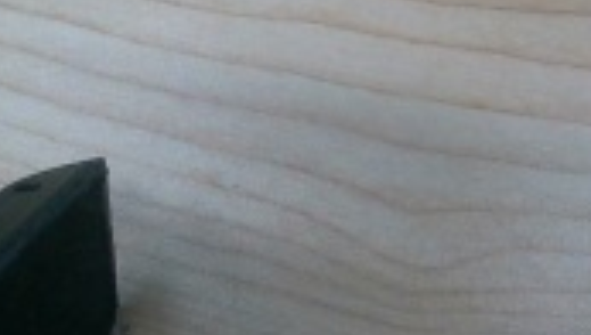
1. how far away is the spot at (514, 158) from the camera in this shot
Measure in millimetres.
approximately 109 millimeters
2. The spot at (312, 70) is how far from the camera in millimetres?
approximately 119 millimeters
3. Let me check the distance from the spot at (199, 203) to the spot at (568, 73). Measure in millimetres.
approximately 61 millimeters
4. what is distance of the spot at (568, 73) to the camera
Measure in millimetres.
approximately 115 millimeters
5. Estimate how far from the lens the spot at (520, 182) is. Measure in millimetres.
approximately 107 millimeters
